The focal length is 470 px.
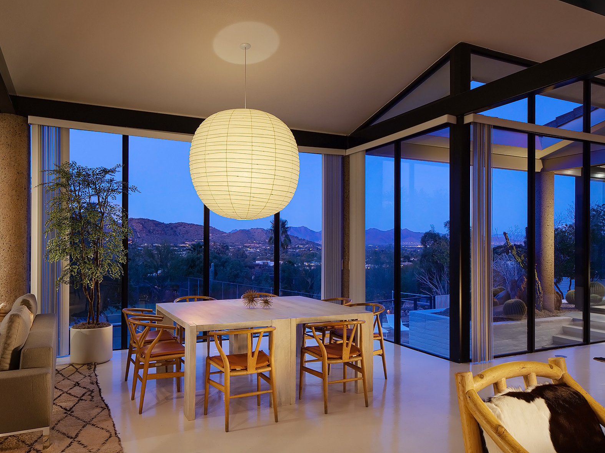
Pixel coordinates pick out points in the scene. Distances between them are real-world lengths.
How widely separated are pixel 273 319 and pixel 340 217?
369 centimetres

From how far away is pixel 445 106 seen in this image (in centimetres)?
535

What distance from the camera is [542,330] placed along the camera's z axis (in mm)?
5783

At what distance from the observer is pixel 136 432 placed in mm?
3354

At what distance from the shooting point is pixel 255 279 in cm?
689

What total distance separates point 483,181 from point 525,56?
160 cm

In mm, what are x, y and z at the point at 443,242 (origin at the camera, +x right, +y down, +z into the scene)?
(1702, 196, 5631)

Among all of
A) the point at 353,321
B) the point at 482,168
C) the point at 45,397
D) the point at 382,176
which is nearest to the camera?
the point at 45,397

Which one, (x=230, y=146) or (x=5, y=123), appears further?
(x=5, y=123)

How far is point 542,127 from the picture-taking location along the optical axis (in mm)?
5688

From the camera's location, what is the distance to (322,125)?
6994 millimetres

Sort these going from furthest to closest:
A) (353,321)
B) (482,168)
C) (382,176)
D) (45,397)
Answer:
1. (382,176)
2. (482,168)
3. (353,321)
4. (45,397)

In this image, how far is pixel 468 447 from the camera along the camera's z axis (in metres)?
1.59

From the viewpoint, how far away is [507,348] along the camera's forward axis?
5559 mm

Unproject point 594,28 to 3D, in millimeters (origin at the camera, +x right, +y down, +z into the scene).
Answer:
(2992, -2030, 4781)

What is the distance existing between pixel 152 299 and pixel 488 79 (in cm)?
493

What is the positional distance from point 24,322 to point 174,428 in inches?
51.3

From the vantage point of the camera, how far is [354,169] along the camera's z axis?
7255 millimetres

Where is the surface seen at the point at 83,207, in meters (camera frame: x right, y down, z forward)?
(-2.44, -0.21, 5.26)

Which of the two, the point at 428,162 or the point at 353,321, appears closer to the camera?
the point at 353,321

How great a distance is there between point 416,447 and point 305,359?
199cm

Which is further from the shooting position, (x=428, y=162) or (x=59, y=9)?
(x=428, y=162)

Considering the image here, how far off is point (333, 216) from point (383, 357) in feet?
10.1
